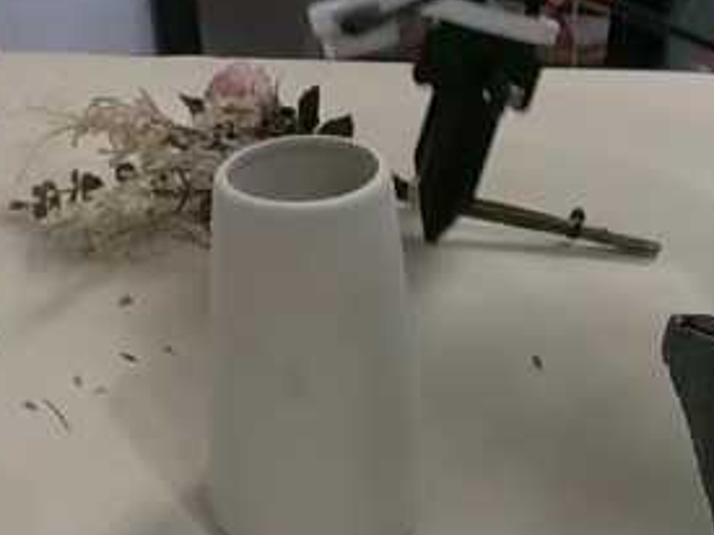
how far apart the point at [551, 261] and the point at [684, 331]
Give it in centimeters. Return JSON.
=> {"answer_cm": 43.0}
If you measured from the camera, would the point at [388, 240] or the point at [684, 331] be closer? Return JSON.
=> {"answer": "point at [684, 331]"}
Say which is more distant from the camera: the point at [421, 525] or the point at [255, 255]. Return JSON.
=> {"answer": "point at [421, 525]"}
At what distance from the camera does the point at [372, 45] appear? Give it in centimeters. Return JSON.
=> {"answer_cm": 45.0}
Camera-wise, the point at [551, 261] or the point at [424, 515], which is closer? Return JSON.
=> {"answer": "point at [424, 515]"}
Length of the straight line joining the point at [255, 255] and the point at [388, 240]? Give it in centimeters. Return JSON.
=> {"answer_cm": 4.1}
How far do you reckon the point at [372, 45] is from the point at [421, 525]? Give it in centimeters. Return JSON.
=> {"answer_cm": 20.6}
